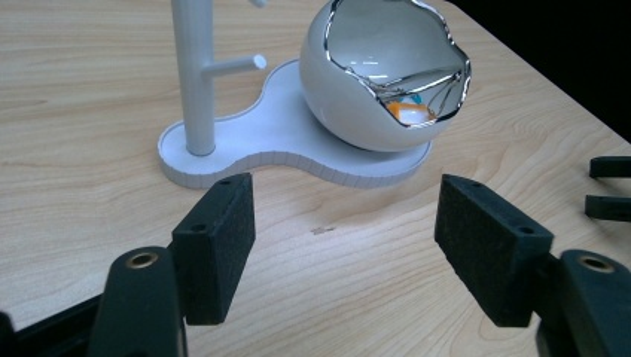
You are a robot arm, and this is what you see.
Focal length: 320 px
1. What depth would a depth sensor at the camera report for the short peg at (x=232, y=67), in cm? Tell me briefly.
The short peg at (x=232, y=67) has a depth from the camera of 16.5cm.
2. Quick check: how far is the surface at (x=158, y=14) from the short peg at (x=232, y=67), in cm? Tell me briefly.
As the crow flies, the surface at (x=158, y=14) to the short peg at (x=232, y=67) is 25.6cm.
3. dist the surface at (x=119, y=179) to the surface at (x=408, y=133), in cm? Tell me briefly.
Between the surface at (x=119, y=179) and the surface at (x=408, y=133), the distance is 20.3cm.
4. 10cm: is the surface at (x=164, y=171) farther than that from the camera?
yep
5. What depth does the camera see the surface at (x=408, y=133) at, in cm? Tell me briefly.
Relative to the camera, the surface at (x=408, y=133) sits at a depth of 22.5cm.
